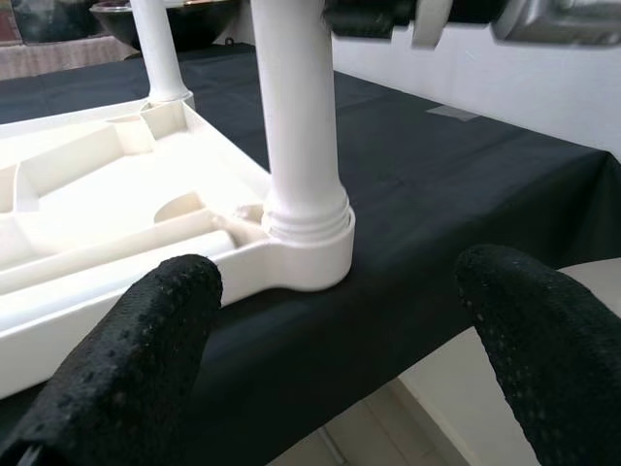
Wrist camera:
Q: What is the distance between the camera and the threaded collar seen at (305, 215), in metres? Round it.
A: roughly 0.22 metres
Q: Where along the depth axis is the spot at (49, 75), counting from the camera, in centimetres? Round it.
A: roughly 73 centimetres
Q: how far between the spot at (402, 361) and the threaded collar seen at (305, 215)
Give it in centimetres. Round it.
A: roughly 14 centimetres
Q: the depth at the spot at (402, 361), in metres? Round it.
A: roughly 0.29 metres
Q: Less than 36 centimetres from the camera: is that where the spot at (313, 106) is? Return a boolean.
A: true
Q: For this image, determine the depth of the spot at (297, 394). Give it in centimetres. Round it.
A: roughly 24 centimetres
